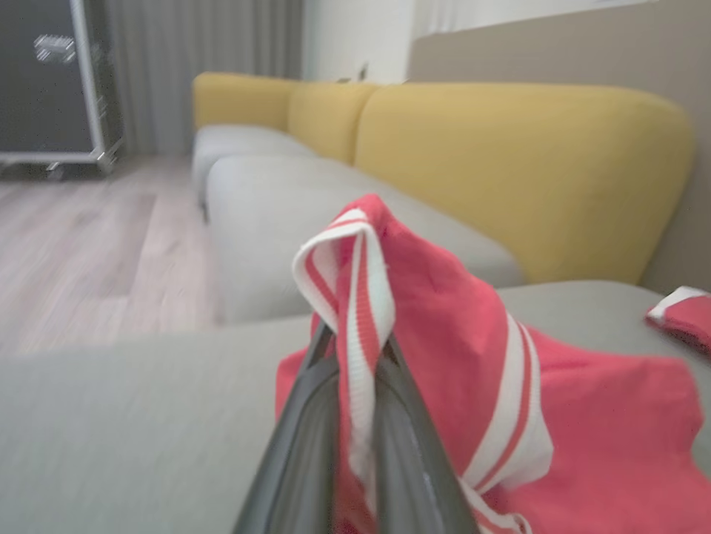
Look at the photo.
[request] How far is the spot at <75, 323> from me, looking through this camera? Tell me briefly.
[reply] Around 90 centimeters.
[request] Camera distance of the spot at <303, 159>? Answer in a sentence.
[reply] I'd say 137 centimeters.
[request] What depth would a depth sensor at the camera report for the spot at <136, 50>? Answer in a sentence.
[reply] The spot at <136, 50> sits about 278 centimeters away.
[request] What's the range from the camera to the spot at <36, 97>? Tell me briefly.
[reply] About 182 centimeters from the camera.
[request] Does the spot at <596, 442> appear deeper in the image than the spot at <246, 62>? Yes or no?
[reply] no
[request] Estimate the distance from the camera to the spot at <253, 21>. Answer in a sentence.
[reply] I'd say 302 centimeters.
[request] Estimate, in the real 3D scene, the distance from the spot at <75, 323> to the spot at <246, 62>. Tell me briefly.
[reply] Around 292 centimeters.
[request] How far apart are the spot at <596, 442> and the spot at <136, 50> in real space, point to point? Tell me briefly.
[reply] About 363 centimeters.
